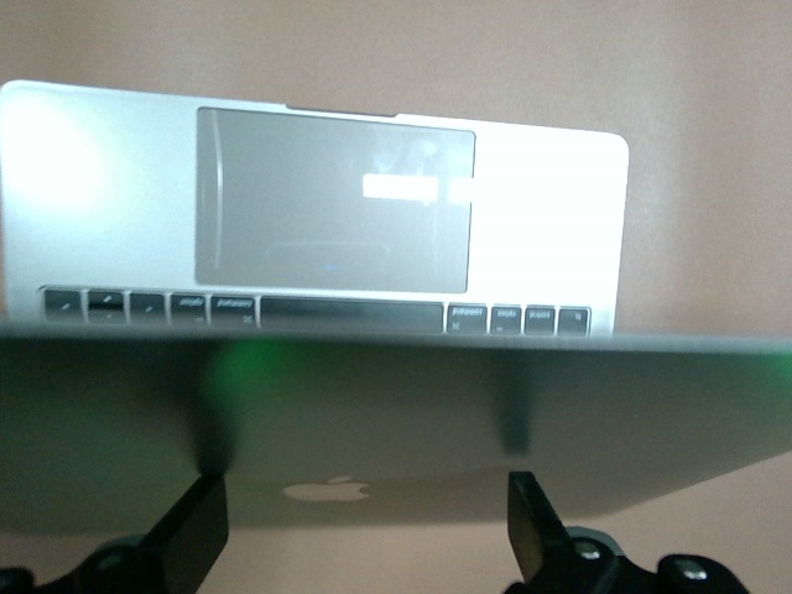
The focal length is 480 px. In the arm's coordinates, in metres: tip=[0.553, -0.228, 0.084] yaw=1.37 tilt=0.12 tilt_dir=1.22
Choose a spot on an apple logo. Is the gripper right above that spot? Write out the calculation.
Apple logo: pixel (303, 494)
Spot straight below the gripper: (369, 477)
Error right in the image ≈ -0.029 m
Error up in the image ≈ -0.046 m
Image right, in the arm's axes = (cos(yaw), sin(yaw)) = (cos(1.37), sin(1.37)) = (0.199, 0.980)
Image up, in the arm's axes = (-sin(yaw), cos(yaw)) = (-0.980, 0.199)
Move = error right * image right + error up * image up = -0.029 * (0.199, 0.980) + (-0.046) * (-0.980, 0.199) = (0.039, -0.038) m
Target = tip + move = (0.553, -0.228) + (0.039, -0.038) = (0.592, -0.266) m
Distance to move = sqrt(0.039^2 + (-0.038)^2) = 0.054 m
Lined up (within 0.02 m)? 0.054 >= 0.02, so no
